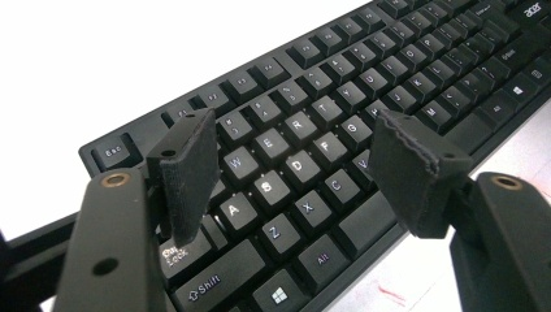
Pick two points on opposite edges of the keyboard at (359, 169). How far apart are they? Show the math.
Real span ≈ 13.2 cm
Endpoints: (294, 40), (396, 242)
Span in the image = √((396 - 294)² + (242 - 40)²) = 226 px
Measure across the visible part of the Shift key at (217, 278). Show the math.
Real span ≈ 1.5 cm
Endpoints: (208, 266), (230, 295)
Span in the image = √((230 - 208)² + (295 - 266)²) = 36 px
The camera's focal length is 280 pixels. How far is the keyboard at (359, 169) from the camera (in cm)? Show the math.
Depth = focal length × real span / span in the image = 280 × 13.2 / 226 = 16.4 cm
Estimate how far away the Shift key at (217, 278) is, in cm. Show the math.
Depth = focal length × real span / span in the image = 280 × 1.5 / 36 = 11.7 cm
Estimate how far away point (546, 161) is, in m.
0.175
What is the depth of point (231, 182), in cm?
13.7
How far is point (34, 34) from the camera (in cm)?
19.3
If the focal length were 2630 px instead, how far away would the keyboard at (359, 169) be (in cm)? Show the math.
Depth = focal length × real span / span in the image = 2630 × 13.2 / 226 = 153.6 cm
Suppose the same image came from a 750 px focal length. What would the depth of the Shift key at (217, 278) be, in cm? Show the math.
Depth = focal length × real span / span in the image = 750 × 1.5 / 36 = 31.2 cm
